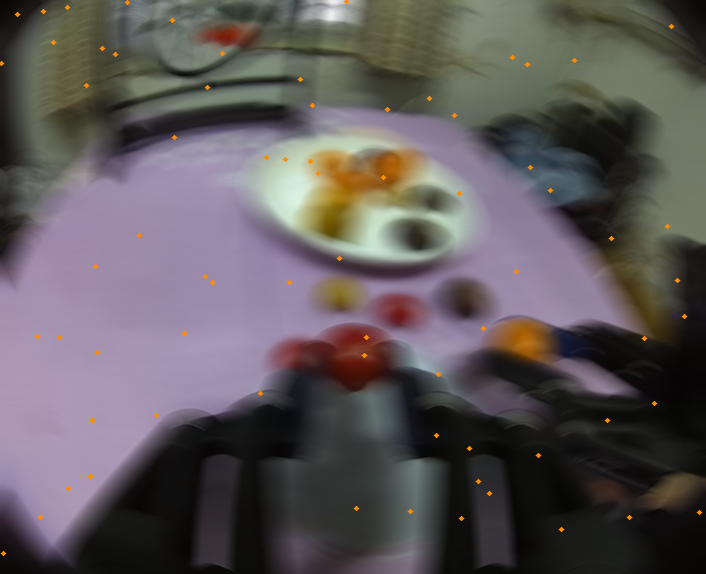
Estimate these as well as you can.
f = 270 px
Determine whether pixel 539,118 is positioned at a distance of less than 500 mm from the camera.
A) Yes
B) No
B
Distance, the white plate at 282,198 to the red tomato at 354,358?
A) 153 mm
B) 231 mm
B
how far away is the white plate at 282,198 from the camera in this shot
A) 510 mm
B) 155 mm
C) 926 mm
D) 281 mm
D
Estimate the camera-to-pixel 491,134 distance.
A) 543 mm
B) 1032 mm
B
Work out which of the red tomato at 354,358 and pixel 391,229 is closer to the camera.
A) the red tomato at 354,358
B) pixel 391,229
A
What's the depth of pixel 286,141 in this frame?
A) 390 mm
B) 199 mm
A
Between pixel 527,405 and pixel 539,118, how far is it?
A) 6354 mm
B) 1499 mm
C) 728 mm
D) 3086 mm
B
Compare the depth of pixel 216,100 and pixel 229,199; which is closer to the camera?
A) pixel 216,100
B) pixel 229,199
B
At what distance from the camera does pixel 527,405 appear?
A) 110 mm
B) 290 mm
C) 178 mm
C
